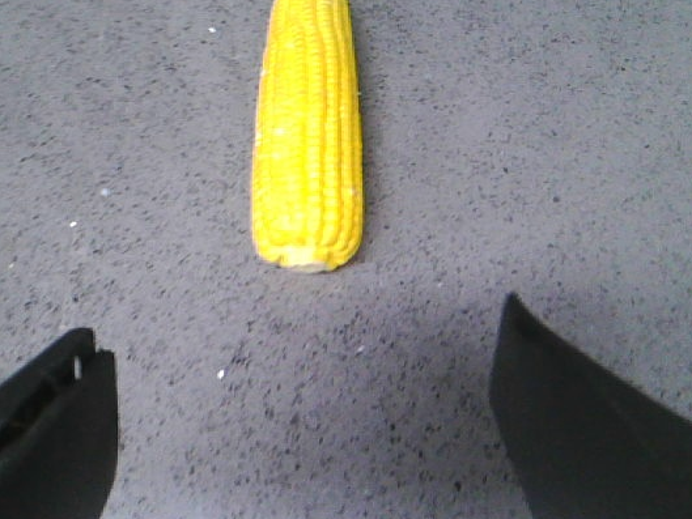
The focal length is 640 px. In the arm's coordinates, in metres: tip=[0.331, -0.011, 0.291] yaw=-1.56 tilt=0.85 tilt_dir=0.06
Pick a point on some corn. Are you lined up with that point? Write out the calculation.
Corn: pixel (308, 201)
Where the gripper would land if it went straight down: (329, 466)
Gap right in the image ≈ -0.003 m
Gap up in the image ≈ 0.100 m
Image right, in the arm's axes = (cos(yaw), sin(yaw)) = (cos(-1.56), sin(-1.56)) = (0.011, -1.000)
Image up, in the arm's axes = (-sin(yaw), cos(yaw)) = (1.000, 0.011)
Move = gap right × image right + gap up × image up = -0.003 × (0.011, -1.000) + 0.100 × (1.000, 0.011) = (0.100, 0.004) m
Target = tip + move = (0.331, -0.011) + (0.100, 0.004) = (0.431, -0.007) m
Distance to move = √(0.100² + 0.004²) = 0.100 m
Lined up (within 0.02 m)? 0.100 ≥ 0.02, so no
